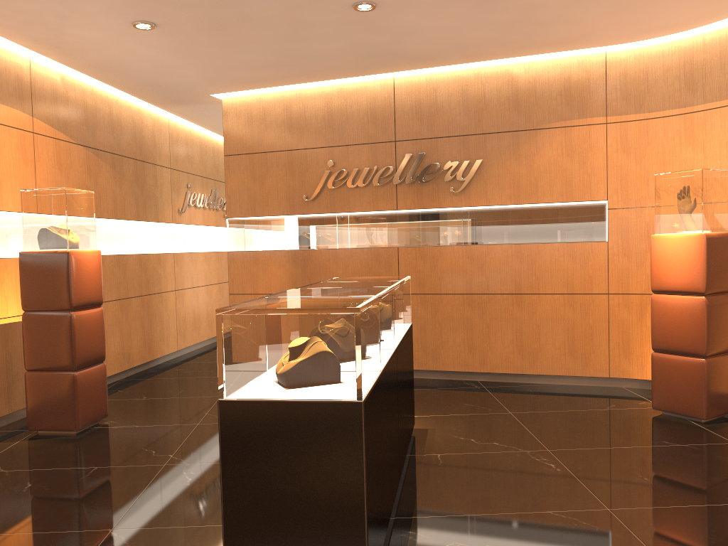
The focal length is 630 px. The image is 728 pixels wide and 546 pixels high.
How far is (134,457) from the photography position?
14.8 feet

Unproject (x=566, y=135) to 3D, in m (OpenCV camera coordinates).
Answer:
(2.02, -1.37, 6.27)

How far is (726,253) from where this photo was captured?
16.4 ft

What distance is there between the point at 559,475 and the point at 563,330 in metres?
2.64

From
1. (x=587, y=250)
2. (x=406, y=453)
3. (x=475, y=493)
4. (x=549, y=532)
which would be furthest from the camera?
(x=587, y=250)

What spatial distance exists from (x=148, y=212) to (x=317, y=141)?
7.99 ft

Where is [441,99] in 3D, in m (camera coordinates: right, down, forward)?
(0.82, -1.84, 6.66)

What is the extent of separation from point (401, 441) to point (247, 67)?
4234mm

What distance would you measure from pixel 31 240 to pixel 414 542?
3894mm

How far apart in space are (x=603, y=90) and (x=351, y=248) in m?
3.04

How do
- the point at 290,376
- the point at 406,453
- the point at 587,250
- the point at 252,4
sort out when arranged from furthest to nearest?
the point at 587,250 → the point at 252,4 → the point at 406,453 → the point at 290,376

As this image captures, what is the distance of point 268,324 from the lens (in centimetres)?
255

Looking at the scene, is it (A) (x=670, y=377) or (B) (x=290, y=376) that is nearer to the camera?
(B) (x=290, y=376)

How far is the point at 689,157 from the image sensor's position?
575 centimetres

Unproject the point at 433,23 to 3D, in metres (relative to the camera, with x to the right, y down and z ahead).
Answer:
(0.58, -2.09, 5.26)

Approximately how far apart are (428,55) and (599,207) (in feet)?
7.36

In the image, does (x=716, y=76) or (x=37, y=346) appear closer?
(x=37, y=346)

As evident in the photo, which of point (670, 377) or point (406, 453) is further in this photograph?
point (670, 377)

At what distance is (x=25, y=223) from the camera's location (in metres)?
5.10

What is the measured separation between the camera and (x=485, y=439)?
186 inches

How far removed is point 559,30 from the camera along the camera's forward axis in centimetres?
552

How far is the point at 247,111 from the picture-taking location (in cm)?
743

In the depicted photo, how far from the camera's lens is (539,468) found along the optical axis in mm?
4079
